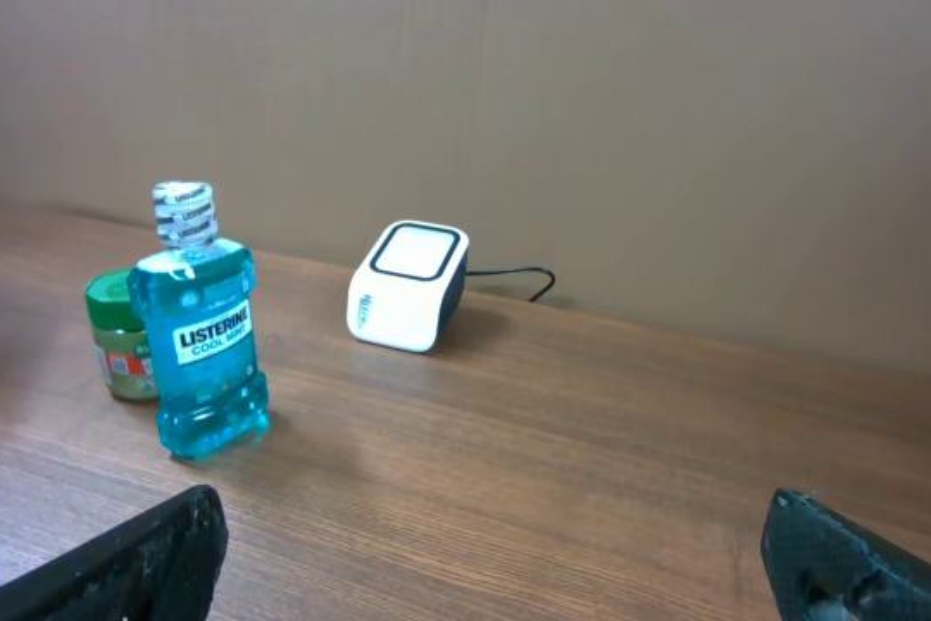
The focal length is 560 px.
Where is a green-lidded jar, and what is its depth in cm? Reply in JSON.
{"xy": [118, 328], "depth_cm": 38.5}
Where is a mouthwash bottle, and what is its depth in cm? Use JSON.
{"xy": [192, 283], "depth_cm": 32.4}
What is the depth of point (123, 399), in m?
0.417
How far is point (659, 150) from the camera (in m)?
0.574
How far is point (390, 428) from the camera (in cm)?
41.7
